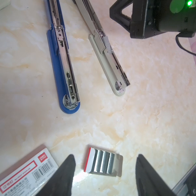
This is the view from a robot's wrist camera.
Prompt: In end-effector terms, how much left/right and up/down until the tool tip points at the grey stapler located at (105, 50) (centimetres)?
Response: right 0.4 / up 6.5

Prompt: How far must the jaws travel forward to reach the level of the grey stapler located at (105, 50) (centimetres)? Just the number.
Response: 20.5

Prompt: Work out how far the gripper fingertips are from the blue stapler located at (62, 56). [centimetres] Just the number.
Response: 17.2

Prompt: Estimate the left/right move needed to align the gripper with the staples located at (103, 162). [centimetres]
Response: left 0.1

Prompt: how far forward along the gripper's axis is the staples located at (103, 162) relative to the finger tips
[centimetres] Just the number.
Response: 7.8

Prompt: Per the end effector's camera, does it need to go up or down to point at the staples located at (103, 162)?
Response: down

